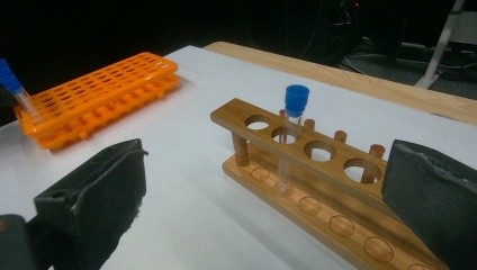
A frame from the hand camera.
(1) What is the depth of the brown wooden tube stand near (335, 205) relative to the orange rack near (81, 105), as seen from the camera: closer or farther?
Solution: closer
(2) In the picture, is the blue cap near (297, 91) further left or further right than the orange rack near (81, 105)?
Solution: right
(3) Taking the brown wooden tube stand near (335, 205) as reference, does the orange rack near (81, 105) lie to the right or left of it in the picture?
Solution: left
